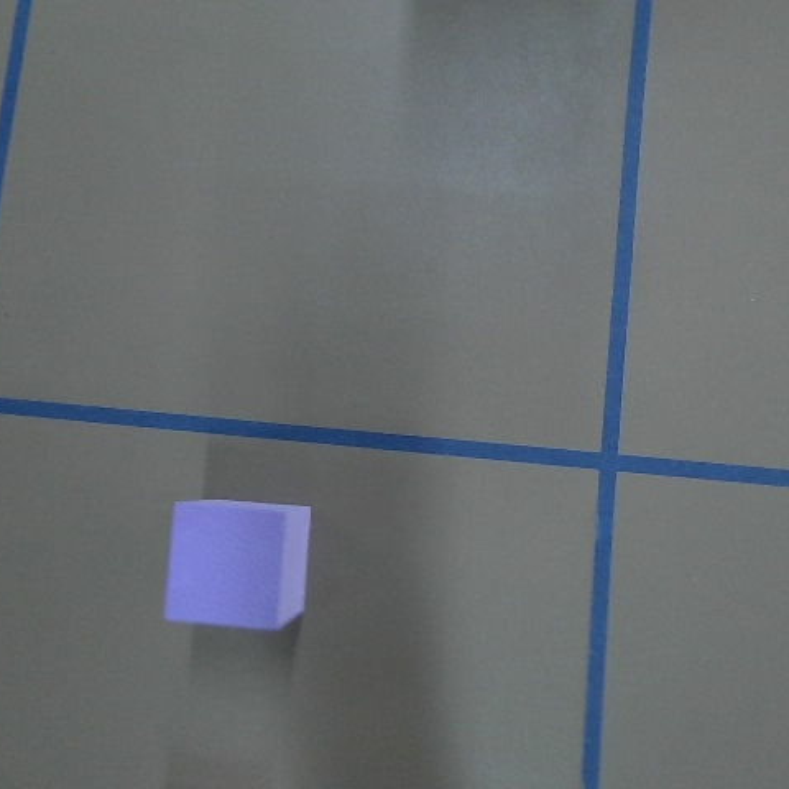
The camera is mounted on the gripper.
<question>Can the hand, opened 12cm, get around the purple block? (yes/no)</question>
<answer>yes</answer>
<question>Along the viewing direction, how far away is the purple block? Reply in plain English.</question>
<answer>It's 40.1cm away.</answer>
